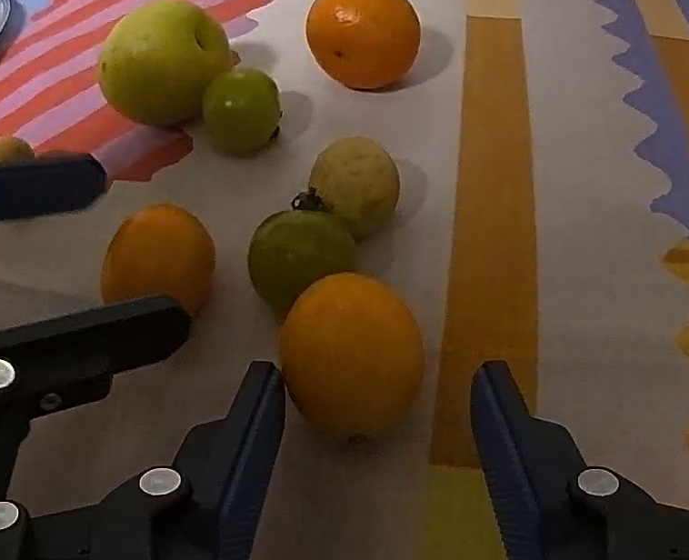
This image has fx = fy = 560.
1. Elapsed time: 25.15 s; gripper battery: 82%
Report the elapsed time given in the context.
The elapsed time is 25.15 s.
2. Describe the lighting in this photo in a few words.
Dim, with soft shadows.
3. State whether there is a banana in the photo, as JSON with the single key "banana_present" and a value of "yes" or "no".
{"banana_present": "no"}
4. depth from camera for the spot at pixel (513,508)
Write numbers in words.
eight centimetres
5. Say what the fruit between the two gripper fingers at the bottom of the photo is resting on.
It is resting on a patterned cloth.
